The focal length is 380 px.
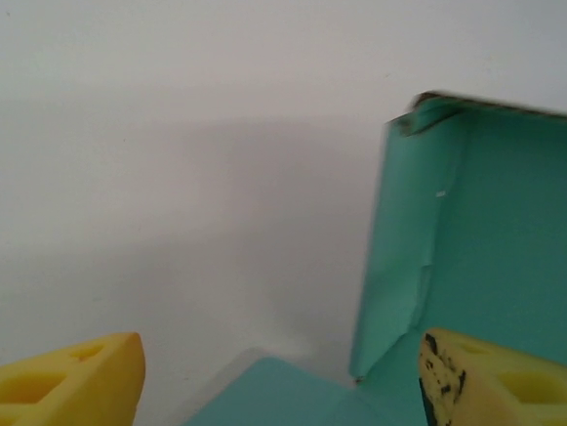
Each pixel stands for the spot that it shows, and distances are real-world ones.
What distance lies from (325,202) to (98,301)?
0.442 feet

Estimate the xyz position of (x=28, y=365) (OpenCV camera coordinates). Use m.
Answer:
(-0.050, 0.030, 0.073)

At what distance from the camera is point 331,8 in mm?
340

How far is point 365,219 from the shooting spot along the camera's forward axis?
0.773 feet

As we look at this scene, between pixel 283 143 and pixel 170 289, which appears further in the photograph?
pixel 283 143

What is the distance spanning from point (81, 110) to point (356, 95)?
0.625ft

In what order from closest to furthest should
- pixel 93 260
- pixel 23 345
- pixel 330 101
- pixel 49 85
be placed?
pixel 23 345
pixel 93 260
pixel 49 85
pixel 330 101

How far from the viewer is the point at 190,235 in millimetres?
202

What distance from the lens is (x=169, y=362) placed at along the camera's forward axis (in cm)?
17.0

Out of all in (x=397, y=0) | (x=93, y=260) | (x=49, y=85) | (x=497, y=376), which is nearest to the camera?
(x=497, y=376)

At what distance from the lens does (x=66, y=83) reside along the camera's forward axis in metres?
0.23

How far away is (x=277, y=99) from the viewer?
26.7 cm

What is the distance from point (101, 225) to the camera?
7.59 inches

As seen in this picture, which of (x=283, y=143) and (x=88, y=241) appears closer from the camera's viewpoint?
(x=88, y=241)

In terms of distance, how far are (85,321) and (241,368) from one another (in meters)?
0.07

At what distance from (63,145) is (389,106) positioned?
225 mm

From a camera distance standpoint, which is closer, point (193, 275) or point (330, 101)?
point (193, 275)

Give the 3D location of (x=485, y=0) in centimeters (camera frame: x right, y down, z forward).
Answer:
(22.4, -23.5, 42.1)

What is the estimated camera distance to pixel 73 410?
0.07m

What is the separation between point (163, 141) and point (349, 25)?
20.7 cm

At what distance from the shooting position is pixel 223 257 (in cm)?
20.1

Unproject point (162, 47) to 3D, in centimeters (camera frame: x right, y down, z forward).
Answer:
(-8.5, -11.6, 26.4)

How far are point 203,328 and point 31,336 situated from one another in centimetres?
7.3
